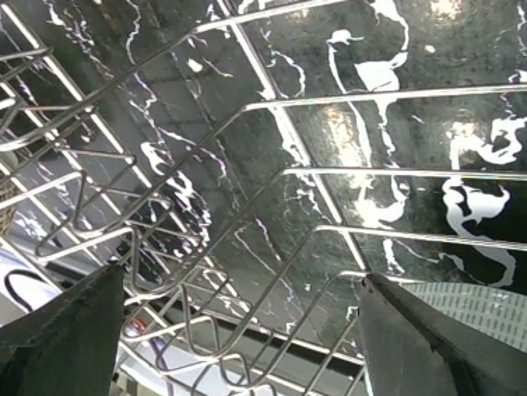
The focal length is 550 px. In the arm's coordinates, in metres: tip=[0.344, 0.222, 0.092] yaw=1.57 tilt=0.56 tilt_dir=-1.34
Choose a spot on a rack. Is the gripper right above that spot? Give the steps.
Rack: pixel (207, 314)
Spot straight below the gripper: (362, 93)
Error right in the image ≈ -0.089 m
Error up in the image ≈ -0.316 m
Image right, in the arm's axes = (cos(yaw), sin(yaw)) = (cos(1.57), sin(1.57)) = (0.001, 1.000)
Image up, in the arm's axes = (-sin(yaw), cos(yaw)) = (-1.000, 0.001)
Move = error right * image right + error up * image up = -0.089 * (0.001, 1.000) + (-0.316) * (-1.000, 0.001) = (0.316, -0.089) m
Goal = tip + move = (0.344, 0.222) + (0.316, -0.089) = (0.660, 0.133) m
Length of the move = sqrt(0.316^2 + (-0.089)^2) = 0.328 m
Lined up (within 0.02 m)? 0.328 >= 0.02, so no
